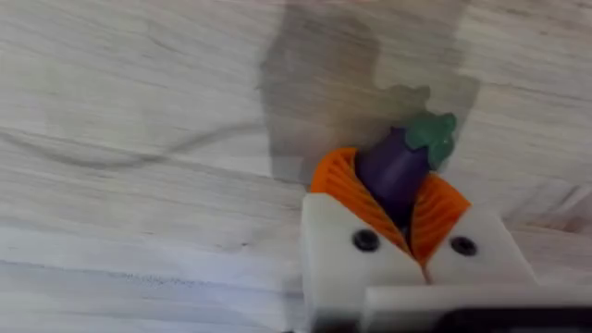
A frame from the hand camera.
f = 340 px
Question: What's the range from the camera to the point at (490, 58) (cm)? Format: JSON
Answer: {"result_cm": 15.5}

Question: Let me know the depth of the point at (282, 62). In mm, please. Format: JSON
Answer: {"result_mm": 150}

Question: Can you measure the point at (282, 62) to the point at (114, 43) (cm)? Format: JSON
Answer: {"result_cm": 7.1}

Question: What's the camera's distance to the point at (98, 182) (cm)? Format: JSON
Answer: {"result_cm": 18.8}

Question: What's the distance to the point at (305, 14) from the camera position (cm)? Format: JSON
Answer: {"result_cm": 13.9}

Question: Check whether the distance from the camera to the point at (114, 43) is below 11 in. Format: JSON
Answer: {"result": true}

